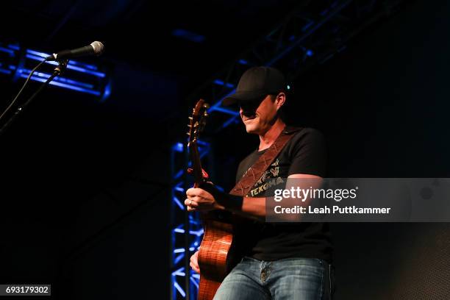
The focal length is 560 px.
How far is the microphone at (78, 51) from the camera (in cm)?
294.9
